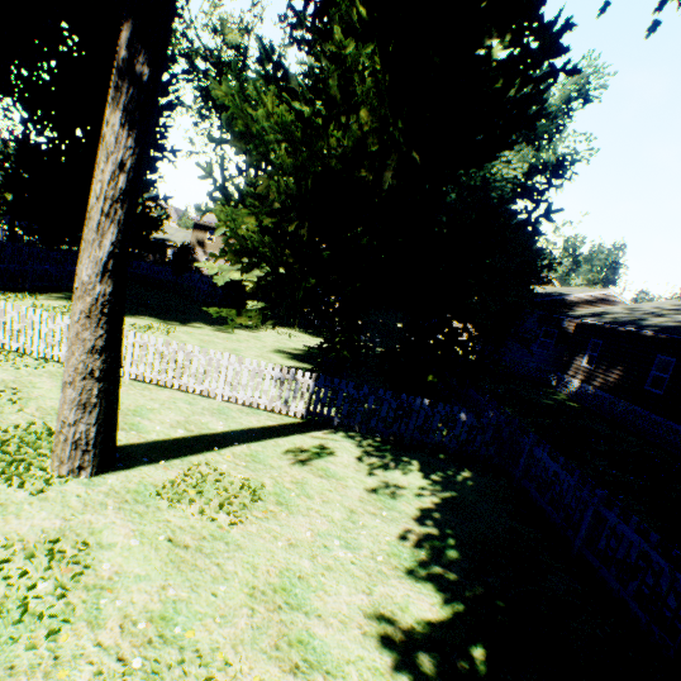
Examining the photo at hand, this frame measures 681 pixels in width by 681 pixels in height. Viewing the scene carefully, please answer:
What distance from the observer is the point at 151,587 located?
4.28m

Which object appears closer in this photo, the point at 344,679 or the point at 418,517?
the point at 344,679

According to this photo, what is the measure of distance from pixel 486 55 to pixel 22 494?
13.8 metres

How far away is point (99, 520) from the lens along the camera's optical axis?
509 cm

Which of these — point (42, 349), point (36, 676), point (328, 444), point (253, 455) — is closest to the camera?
point (36, 676)

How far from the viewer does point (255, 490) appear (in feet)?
21.9

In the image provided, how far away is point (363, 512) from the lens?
690cm

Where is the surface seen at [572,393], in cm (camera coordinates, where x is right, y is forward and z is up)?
(1339, 2415, -313)

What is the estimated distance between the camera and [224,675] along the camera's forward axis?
3566 mm

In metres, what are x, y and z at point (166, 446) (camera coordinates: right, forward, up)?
(-3.33, 7.45, -2.03)

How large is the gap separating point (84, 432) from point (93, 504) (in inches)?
42.3

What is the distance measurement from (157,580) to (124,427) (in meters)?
4.17

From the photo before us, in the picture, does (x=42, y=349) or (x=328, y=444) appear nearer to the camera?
(x=328, y=444)

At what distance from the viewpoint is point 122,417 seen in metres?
8.19

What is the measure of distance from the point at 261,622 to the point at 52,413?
241 inches

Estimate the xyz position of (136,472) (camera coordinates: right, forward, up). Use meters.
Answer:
(-3.36, 6.37, -2.18)

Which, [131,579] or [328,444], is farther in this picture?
[328,444]

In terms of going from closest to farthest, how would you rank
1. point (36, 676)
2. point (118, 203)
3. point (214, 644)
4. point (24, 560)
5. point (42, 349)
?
point (36, 676) < point (214, 644) < point (24, 560) < point (118, 203) < point (42, 349)

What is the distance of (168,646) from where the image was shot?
3.70 m

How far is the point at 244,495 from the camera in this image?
6.50 metres

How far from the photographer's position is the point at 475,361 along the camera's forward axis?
499 inches

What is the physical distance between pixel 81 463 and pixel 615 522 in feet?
27.2

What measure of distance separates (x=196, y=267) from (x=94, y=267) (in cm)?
5054
